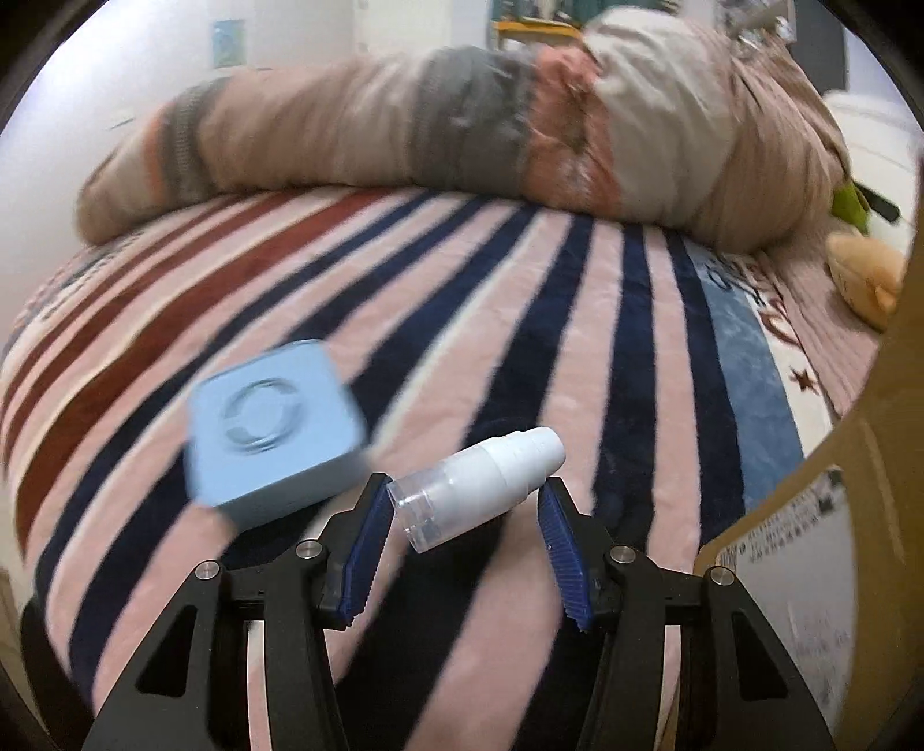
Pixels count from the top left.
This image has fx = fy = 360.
Prompt: the white pump bottle how wide
Response: I'd put it at 2.4 cm.

Prompt: What's the distance to the striped bed blanket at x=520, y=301 from the camera position?
Response: About 25.7 cm from the camera.

Prompt: In this picture, how far from the camera is the blue square box?
Response: Close to 13.9 cm.

